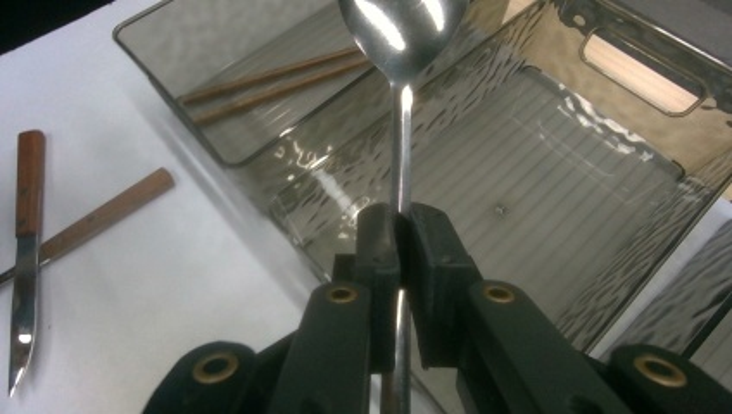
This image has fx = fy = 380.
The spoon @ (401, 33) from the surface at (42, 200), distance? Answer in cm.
The vector from the spoon @ (401, 33) to the surface at (42, 200) has a length of 32.8cm.
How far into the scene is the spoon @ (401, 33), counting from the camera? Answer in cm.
As far as I can tell, the spoon @ (401, 33) is 8.4cm from the camera.
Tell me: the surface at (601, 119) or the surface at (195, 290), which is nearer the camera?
Between the surface at (601, 119) and the surface at (195, 290), the one closer to the camera is the surface at (195, 290).
